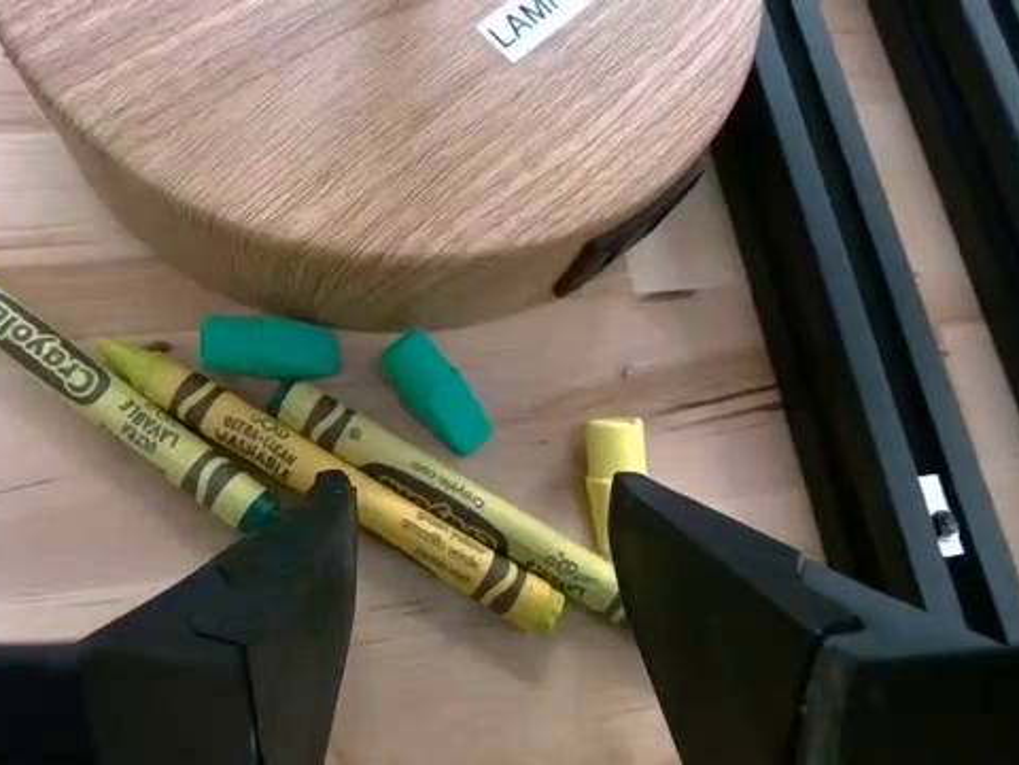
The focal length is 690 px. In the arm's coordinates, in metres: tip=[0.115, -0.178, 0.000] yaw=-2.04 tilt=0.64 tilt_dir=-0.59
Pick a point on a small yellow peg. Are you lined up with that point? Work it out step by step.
Small yellow peg: pixel (616, 445)
Going straight down, the gripper lands at: (480, 508)
Offset right in the picture ≈ 0.025 m
Offset up in the picture ≈ 0.011 m
Picture right, in the arm's axes = (cos(yaw), sin(yaw)) = (cos(-2.04), sin(-2.04)) = (-0.452, -0.892)
Picture up, in the arm's axes = (-sin(yaw), cos(yaw)) = (0.892, -0.452)
Move = offset right * picture right + offset up * picture up = 0.025 * (-0.452, -0.892) + 0.011 * (0.892, -0.452) = (-0.001, -0.027) m
Goal = tip + move = (0.115, -0.178) + (-0.001, -0.027) = (0.114, -0.205) m
Distance to move = sqrt((-0.001)^2 + (-0.027)^2) = 0.027 m
Lined up (within 0.02 m)? 0.027 >= 0.02, so no
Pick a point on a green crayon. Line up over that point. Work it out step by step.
Green crayon: pixel (5, 319)
Going straight down, the gripper lands at: (480, 508)
Offset right in the picture ≈ -0.085 m
Offset up in the picture ≈ 0.031 m
Picture right, in the arm's axes = (cos(yaw), sin(yaw)) = (cos(-2.04), sin(-2.04)) = (-0.452, -0.892)
Picture up, in the arm's axes = (-sin(yaw), cos(yaw)) = (0.892, -0.452)
Move = offset right * picture right + offset up * picture up = -0.085 * (-0.452, -0.892) + 0.031 * (0.892, -0.452) = (0.066, 0.062) m
Goal = tip + move = (0.115, -0.178) + (0.066, 0.062) = (0.181, -0.116) m
Distance to move = sqrt(0.066^2 + 0.062^2) = 0.091 m
Already lined up (within 0.02 m)? 0.091 >= 0.02, so no
